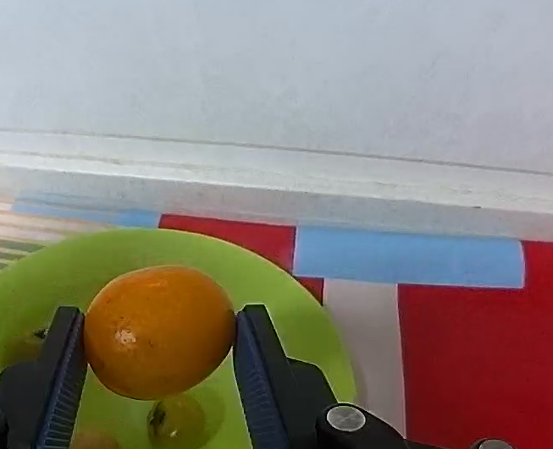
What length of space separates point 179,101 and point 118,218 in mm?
86

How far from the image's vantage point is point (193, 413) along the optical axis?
8.60 inches

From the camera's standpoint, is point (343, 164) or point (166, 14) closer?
point (166, 14)

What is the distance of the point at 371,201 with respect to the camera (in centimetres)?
31.8

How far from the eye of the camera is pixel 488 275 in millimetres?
317

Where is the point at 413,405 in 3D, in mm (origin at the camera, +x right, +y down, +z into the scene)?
(76, 95, 260)

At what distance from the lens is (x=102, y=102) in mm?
295

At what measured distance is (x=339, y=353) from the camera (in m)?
0.26

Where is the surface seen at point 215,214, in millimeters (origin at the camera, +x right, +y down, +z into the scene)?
(-38, -6, 326)

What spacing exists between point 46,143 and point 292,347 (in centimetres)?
20.4

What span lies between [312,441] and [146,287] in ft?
0.17

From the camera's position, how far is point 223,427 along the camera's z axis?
23.8cm

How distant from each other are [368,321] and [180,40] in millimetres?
190

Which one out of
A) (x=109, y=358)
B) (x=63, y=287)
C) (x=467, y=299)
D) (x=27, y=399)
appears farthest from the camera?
(x=467, y=299)

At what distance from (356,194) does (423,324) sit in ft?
0.29

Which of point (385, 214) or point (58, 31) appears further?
point (385, 214)

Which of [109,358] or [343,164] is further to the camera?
[343,164]

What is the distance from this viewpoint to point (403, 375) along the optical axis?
0.27 meters

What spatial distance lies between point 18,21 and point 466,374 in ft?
1.07

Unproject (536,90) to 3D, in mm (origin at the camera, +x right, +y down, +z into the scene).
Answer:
(158, -74, 276)

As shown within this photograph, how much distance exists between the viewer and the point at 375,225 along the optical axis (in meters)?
0.33

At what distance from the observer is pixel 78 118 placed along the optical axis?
30.3cm

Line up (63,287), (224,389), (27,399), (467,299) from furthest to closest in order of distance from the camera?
(467,299) → (63,287) → (224,389) → (27,399)
